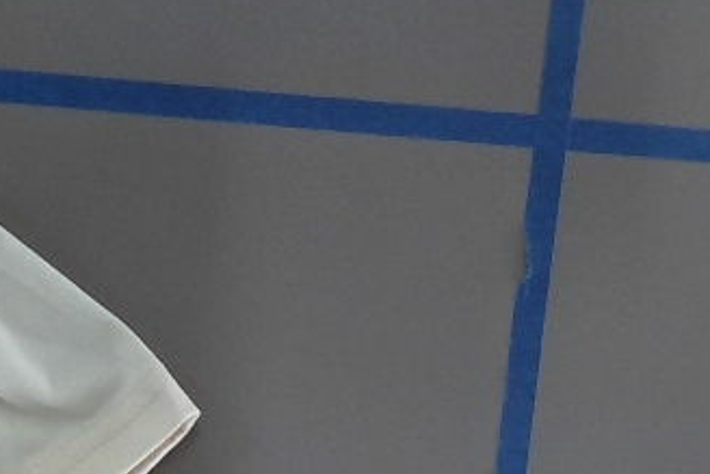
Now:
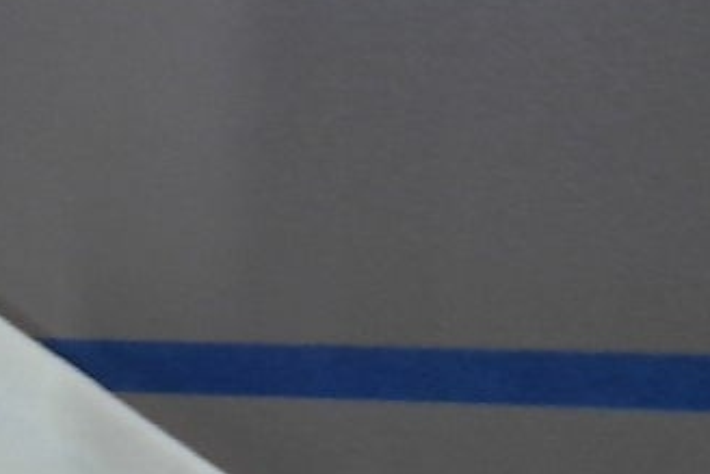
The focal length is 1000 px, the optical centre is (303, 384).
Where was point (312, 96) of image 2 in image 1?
out of view
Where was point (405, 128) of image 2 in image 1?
out of view
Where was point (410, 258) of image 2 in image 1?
[3, 15]
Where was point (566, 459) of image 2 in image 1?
[89, 141]
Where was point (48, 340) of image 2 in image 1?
out of view
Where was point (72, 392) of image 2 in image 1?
out of view
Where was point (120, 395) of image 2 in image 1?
out of view
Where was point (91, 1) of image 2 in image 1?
out of view
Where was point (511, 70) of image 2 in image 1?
out of view
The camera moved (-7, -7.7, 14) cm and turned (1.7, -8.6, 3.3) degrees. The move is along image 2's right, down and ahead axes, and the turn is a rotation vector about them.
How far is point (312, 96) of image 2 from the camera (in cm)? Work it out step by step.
Match in image 1: out of view, so can't triangulate
Estimated depth ≈ 17.9 cm
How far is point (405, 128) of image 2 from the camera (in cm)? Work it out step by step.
Match in image 1: out of view, so can't triangulate
Estimated depth ≈ 17.7 cm
